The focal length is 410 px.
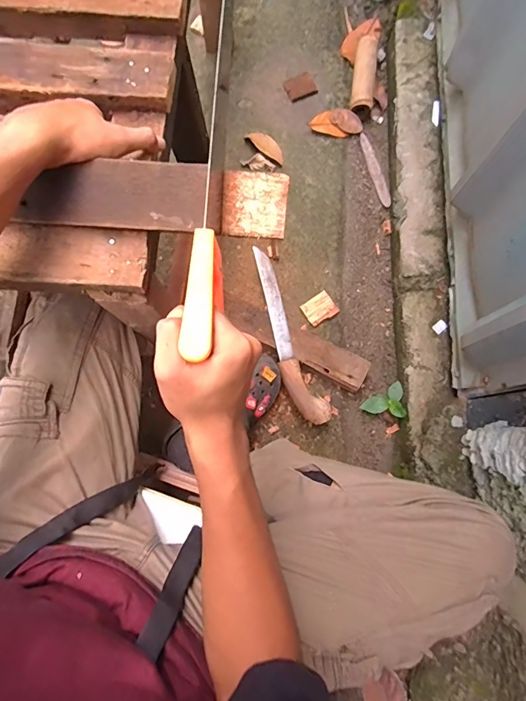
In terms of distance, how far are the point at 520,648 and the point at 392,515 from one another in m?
0.283

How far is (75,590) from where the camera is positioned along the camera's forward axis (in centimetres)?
37.4

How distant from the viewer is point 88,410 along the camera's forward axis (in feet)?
1.591

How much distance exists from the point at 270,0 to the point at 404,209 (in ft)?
2.124

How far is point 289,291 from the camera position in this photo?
848 mm

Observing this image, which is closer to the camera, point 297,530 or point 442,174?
point 297,530

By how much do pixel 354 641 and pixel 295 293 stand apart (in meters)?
0.591

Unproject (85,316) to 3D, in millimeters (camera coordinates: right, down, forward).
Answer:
(-221, -43, 516)

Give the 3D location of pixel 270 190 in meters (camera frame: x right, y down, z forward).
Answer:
(0.007, -0.150, 0.389)

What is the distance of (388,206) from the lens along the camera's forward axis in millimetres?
898

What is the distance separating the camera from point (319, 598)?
1.476 feet

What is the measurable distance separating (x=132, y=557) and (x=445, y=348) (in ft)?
2.032

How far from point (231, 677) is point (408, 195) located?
2.724 ft

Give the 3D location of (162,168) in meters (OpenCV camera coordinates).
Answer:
(-0.090, -0.164, 0.372)

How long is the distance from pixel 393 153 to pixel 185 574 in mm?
877

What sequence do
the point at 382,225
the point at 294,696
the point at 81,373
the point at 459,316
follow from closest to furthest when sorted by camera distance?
1. the point at 294,696
2. the point at 81,373
3. the point at 459,316
4. the point at 382,225

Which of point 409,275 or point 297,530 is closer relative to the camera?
point 297,530

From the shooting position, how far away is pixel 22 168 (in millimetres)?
324

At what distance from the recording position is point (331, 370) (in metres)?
0.781

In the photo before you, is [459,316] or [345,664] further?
[459,316]

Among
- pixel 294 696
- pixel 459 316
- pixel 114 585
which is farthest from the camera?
pixel 459 316

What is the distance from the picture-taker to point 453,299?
2.425ft

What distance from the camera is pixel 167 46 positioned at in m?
0.478
